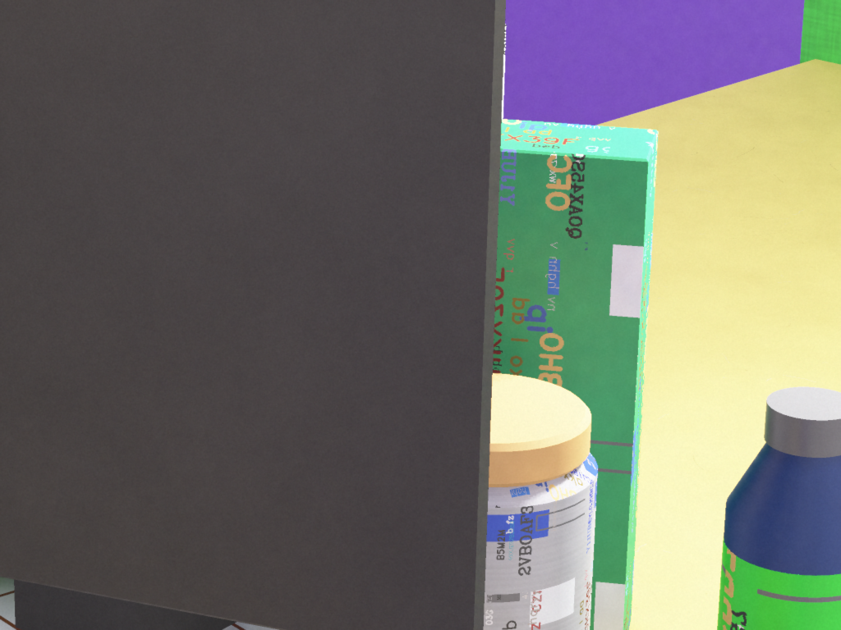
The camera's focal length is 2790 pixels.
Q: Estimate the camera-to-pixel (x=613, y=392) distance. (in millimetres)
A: approximately 963 mm
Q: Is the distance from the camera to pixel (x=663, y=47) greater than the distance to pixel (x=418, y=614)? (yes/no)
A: yes
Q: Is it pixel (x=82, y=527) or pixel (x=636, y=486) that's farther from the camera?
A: pixel (x=636, y=486)
